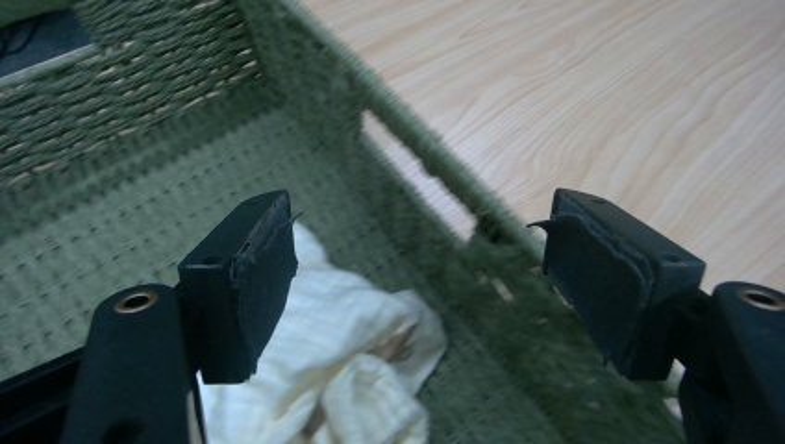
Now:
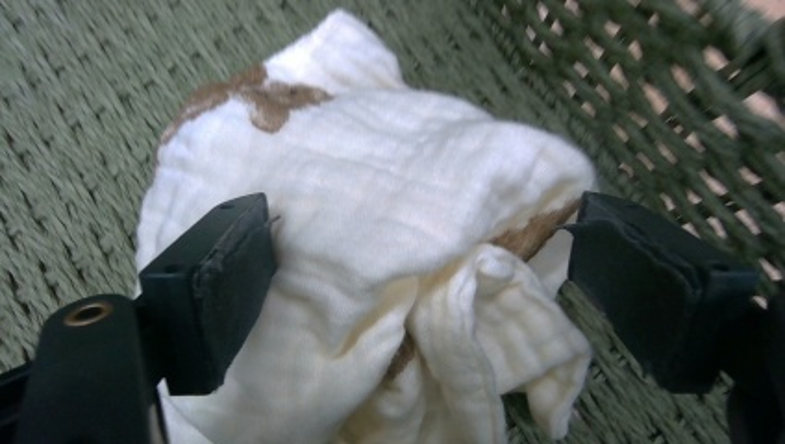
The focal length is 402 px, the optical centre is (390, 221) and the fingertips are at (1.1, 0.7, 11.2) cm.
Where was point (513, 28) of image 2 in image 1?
[392, 226]
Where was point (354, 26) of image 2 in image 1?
[298, 230]
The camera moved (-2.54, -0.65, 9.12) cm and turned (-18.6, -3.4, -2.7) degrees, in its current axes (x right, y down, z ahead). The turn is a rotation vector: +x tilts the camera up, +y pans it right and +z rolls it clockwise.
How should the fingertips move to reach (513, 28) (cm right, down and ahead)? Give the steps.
Same point in image 1: (392, 226)
Lens distortion: small
Without the rotation = (392, 226) rotated by (18.6, 3.4, 2.7) degrees = (420, 92)
Shift in x = 420 - 513 = -93 px
Pixels from centre = 420 - 390 = 30 px
Depth = (focal length * move right - pixels from centre * move ahead) / shift = (402 * (-2.54) - 30 * 9.12) / (-93) = (-1021.08 - 273.6) / (-93) = -1294.68 / (-93) = 13.9 cm
Right of the camera = (x - centre x) * depth / focal length = (513 - 390) * 13.9 / 402 = 4.3 cm
Down from the camera = (y - centre y) * depth / focal length = (28 - 221) * 13.9 / 402 = -6.7 cm
From the fingertips = (right, down, depth) - fingertips = (4.3, -6.7, 13.9) - (1.1, 0.7, 11.2) = (3.2, -7.4, 2.7) cm
Between the fingers? no
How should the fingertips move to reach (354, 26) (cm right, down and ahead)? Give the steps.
Same point in image 1: (298, 230)
Lens distortion: small
Without the rotation = (298, 230) rotated by (18.6, 3.4, 2.7) degrees = (322, 92)
Shift in y = 92 - 26 = 66 px
Pixels from centre = 92 - 221 = -129 px
Depth = (focal length * move down - pixels from centre * move ahead) / shift = (402 * (-0.65) - (-129) * 9.12) / 66 = (-261.3 - (-1176.48)) / 66 = 915.18 / 66 = 13.9 cm
Right of the camera = (x - centre x) * depth / focal length = (354 - 390) * 13.9 / 402 = -1.2 cm
Down from the camera = (y - centre y) * depth / focal length = (26 - 221) * 13.9 / 402 = -6.7 cm
From the fingertips = (right, down, depth) - fingertips = (-1.2, -6.7, 13.9) - (1.1, 0.7, 11.2) = (-2.3, -7.4, 2.7) cm
Between the fingers? no
